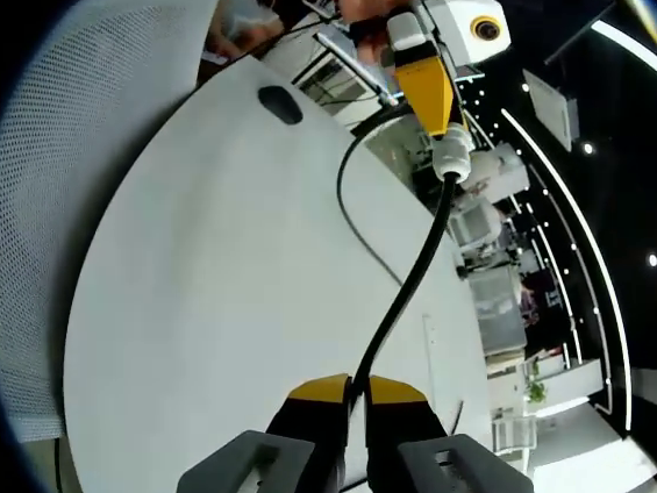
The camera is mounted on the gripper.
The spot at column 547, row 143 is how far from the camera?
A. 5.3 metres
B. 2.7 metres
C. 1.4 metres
B. 2.7 metres
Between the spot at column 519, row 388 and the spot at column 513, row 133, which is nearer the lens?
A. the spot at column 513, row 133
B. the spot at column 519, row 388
B. the spot at column 519, row 388
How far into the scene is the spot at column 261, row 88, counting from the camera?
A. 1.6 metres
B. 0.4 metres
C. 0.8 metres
B. 0.4 metres
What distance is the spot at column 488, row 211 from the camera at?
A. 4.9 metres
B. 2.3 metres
B. 2.3 metres
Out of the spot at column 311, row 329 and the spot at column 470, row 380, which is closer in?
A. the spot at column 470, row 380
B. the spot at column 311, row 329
B. the spot at column 311, row 329
